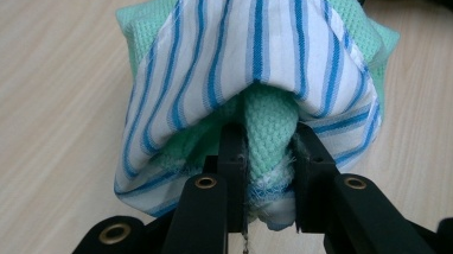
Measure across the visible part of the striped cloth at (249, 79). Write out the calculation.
Real size ≈ 8.8 cm
Opposite edges: (127, 112), (360, 51)
Apparent size = √((360 − 127)² + (112 − 51)²) = 241 px
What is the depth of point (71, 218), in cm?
16.5
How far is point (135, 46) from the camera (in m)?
0.104
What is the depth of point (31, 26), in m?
0.216
